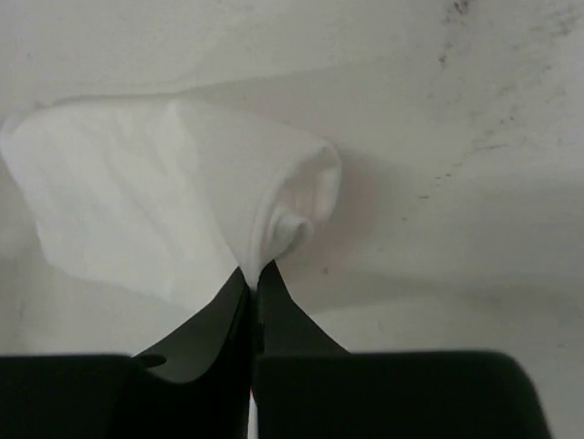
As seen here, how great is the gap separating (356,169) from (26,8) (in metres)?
0.311

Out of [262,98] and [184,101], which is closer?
[262,98]

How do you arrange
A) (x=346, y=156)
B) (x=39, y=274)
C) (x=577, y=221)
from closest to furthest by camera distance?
(x=577, y=221) < (x=346, y=156) < (x=39, y=274)

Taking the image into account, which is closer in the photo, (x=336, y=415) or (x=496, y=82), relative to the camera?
(x=336, y=415)

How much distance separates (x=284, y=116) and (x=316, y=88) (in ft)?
0.068

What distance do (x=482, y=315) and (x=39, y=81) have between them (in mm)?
349

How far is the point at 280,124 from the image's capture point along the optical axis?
21.1 centimetres

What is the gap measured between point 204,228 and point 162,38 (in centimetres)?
10.7

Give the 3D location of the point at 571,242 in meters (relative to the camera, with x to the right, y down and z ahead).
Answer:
(0.087, 0.007, 0.148)

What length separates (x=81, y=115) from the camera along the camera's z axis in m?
0.287

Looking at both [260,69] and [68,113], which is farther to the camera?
[68,113]

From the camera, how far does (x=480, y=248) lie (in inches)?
6.53

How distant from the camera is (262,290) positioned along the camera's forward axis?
115 millimetres

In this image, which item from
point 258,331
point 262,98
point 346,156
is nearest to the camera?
point 258,331

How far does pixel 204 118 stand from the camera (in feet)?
0.761

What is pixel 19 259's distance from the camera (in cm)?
43.7

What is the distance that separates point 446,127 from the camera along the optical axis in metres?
0.166

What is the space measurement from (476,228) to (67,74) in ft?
0.961

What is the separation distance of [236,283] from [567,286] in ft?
0.348

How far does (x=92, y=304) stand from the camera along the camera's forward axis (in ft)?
1.172

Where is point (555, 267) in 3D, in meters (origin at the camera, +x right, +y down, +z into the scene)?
(0.084, 0.015, 0.152)

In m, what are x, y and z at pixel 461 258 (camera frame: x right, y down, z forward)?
(0.061, 0.014, 0.171)

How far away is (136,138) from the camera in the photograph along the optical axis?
26.1 centimetres
